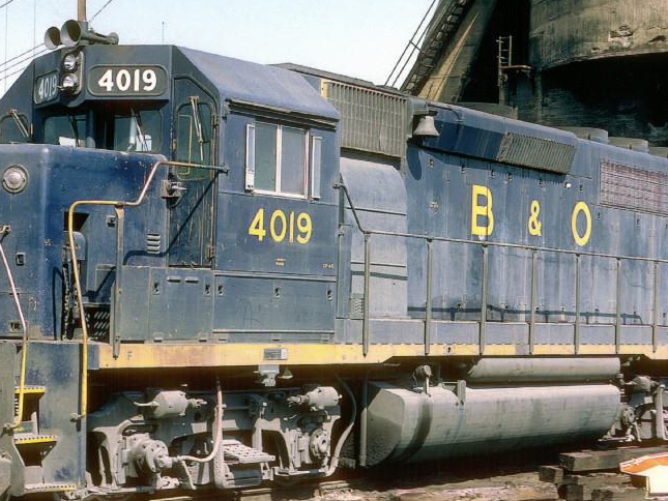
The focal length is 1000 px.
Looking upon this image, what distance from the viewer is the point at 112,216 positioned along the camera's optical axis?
748 cm

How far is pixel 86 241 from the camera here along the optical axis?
7387mm

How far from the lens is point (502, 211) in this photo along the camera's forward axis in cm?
1121

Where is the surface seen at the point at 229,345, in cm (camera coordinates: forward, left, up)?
(762, 80, -72)

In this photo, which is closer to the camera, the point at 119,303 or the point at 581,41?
the point at 119,303

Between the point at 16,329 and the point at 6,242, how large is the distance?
0.64 meters

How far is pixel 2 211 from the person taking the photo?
282 inches

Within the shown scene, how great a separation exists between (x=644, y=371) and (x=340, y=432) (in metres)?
4.91

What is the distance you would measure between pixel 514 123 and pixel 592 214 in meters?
1.89

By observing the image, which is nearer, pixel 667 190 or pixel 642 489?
pixel 642 489

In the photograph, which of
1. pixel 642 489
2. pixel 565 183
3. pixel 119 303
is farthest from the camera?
pixel 565 183

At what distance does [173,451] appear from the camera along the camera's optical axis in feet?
25.1

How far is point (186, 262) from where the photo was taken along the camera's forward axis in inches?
309

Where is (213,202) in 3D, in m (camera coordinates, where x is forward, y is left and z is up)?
(7.71, 0.93, 0.37)

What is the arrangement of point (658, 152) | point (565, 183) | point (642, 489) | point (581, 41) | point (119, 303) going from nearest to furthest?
point (119, 303), point (642, 489), point (565, 183), point (658, 152), point (581, 41)

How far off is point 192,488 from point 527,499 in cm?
320

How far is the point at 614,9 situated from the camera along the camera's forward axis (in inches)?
823

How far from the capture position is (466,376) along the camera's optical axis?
987cm

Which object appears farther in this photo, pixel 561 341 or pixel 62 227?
pixel 561 341

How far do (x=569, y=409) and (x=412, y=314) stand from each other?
2.12 meters

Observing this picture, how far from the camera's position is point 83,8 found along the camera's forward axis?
1938 centimetres

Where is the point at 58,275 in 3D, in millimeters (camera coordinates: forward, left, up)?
(7240, 2017, -186)

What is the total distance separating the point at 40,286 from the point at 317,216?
8.13ft
